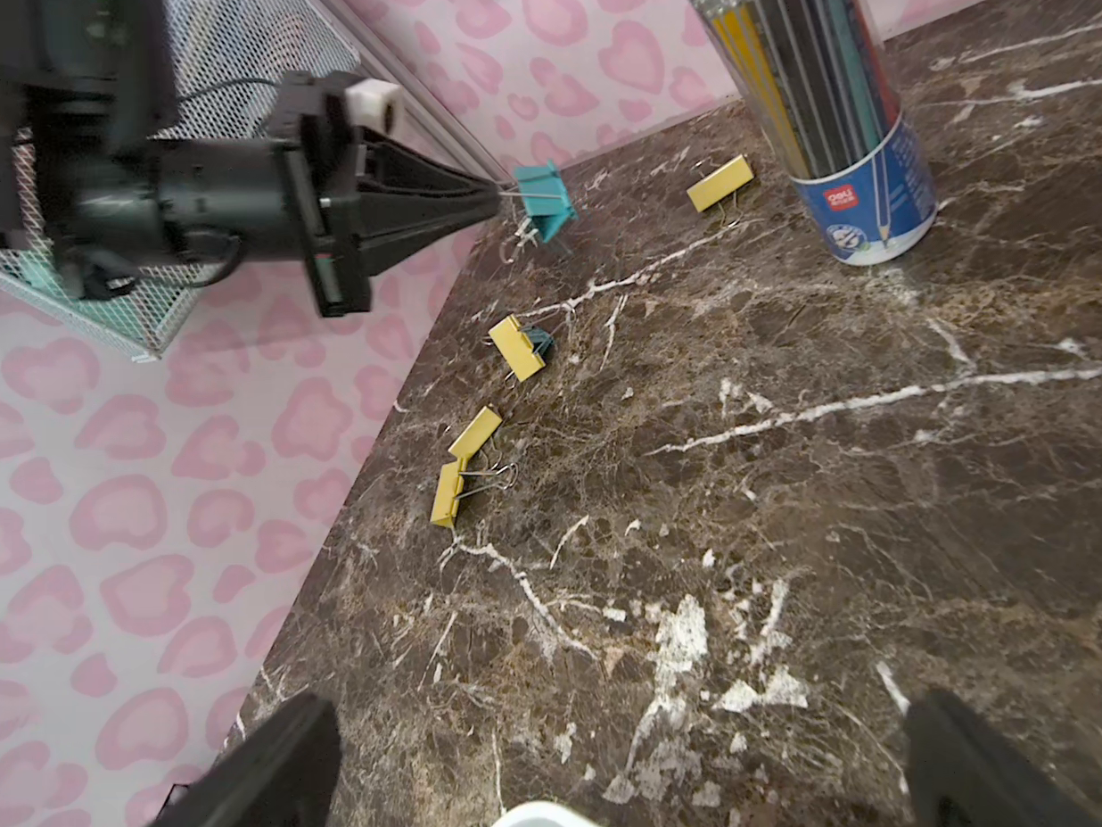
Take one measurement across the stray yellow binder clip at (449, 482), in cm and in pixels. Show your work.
Physical span ≈ 5.5 cm
Endpoints: (441, 526), (455, 458)
Span in the image = sqrt((455 - 441)^2 + (526 - 458)^2) = 69 px
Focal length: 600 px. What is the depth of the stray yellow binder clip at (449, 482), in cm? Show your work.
Depth = focal length * physical span / span in the image = 600 * 5.5 / 69 = 47.8 cm
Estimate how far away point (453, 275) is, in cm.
81.0
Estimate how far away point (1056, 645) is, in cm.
22.5
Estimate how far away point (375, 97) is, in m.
0.297
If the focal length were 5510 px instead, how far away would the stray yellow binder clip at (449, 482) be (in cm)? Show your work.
Depth = focal length * physical span / span in the image = 5510 * 5.5 / 69 = 439.2 cm
